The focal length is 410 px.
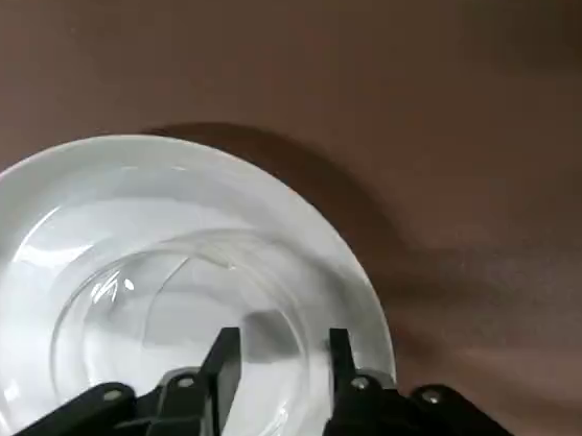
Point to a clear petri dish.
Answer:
(179, 327)

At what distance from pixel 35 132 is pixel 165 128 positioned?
0.05 m

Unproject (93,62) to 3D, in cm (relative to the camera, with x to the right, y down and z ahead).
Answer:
(-7.5, -6.0, 15.7)

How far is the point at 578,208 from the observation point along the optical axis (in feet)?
0.48

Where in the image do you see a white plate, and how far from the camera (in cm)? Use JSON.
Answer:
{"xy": [326, 274], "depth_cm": 15.3}

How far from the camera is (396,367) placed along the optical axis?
0.533ft

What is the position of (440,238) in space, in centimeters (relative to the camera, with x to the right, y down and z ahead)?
(5.7, 0.8, 15.3)

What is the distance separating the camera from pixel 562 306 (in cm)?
15.1

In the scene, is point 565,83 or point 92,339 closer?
point 565,83

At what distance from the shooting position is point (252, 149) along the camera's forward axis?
0.16m

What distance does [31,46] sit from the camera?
0.520 ft

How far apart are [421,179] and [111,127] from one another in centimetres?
12.1

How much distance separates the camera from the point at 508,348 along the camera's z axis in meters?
0.16

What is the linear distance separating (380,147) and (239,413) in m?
0.12

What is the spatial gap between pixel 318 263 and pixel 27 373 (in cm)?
13.5

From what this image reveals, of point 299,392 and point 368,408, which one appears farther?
point 299,392

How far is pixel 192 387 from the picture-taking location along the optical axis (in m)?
0.11

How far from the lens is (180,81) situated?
6.09 inches

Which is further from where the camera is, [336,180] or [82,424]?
[336,180]
